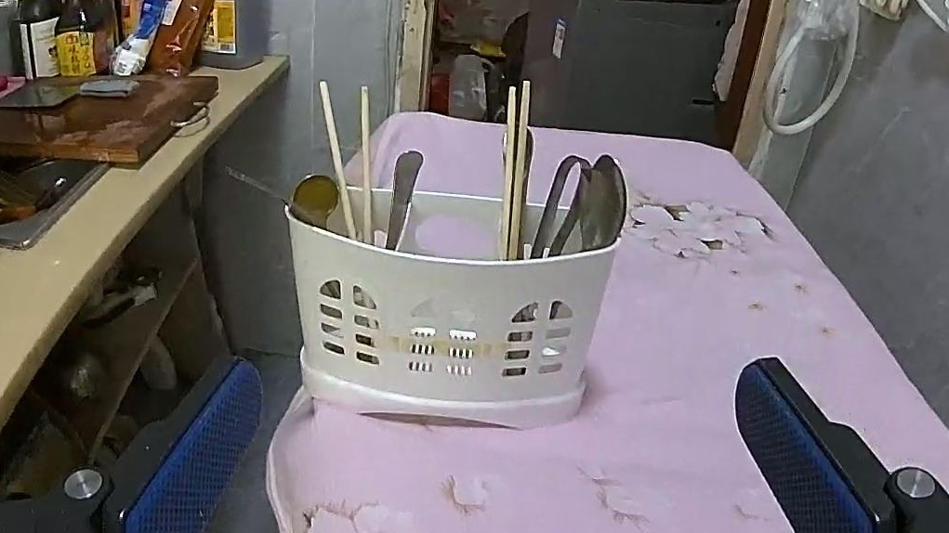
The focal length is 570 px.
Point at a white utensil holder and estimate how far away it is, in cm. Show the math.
Location: (480, 341)
Edges: (297, 293), (596, 321)
Size in the image = sqrt((596 - 297)^2 + (321 - 293)^2) = 300 px
Physical size: about 17.5 cm
Depth = focal length * physical size / size in the image = 570 * 17.5 / 300 = 33.2 cm
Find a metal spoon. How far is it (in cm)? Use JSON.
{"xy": [407, 165], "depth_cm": 34.0}
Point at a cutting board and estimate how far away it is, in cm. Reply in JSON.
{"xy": [87, 127], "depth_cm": 56.9}
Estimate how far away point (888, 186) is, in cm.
84.0
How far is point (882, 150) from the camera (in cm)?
85.7
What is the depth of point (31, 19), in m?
0.679
